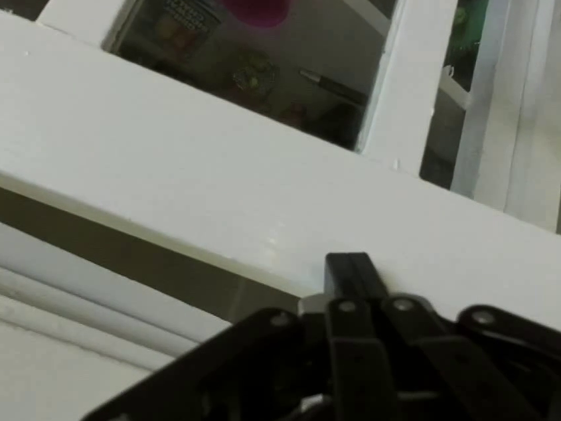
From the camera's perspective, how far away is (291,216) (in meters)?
0.176

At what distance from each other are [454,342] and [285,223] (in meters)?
0.082

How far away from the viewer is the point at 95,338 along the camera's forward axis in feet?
0.711

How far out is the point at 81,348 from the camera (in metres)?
0.210

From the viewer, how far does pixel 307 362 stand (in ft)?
0.400

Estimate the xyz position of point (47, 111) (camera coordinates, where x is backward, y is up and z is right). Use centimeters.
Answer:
(-16.3, 3.3, -7.9)

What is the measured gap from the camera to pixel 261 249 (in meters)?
0.167

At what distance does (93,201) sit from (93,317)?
9.4 cm

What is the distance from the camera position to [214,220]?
0.166m

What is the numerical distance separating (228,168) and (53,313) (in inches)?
4.38

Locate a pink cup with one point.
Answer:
(255, 0)

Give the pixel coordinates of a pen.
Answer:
(332, 86)

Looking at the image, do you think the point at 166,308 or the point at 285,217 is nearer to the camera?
the point at 285,217

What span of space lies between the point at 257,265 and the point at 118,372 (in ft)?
0.330

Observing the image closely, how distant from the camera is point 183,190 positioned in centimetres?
16.7

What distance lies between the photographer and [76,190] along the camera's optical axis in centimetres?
15.5

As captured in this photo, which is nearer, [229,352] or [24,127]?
[229,352]

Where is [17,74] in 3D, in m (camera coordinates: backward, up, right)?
(-0.165, 0.047, -0.090)

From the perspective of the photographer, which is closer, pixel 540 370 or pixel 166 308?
pixel 540 370
